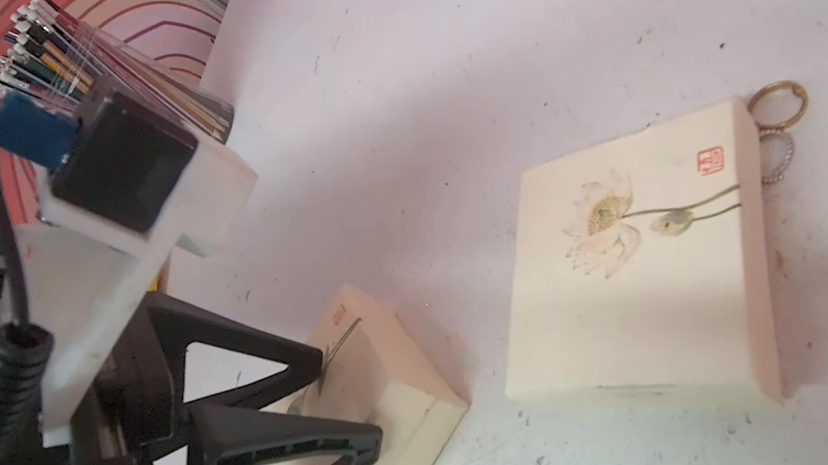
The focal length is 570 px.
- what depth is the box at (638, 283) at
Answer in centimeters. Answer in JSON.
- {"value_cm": 19.3}
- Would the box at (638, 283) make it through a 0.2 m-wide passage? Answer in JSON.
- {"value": true}
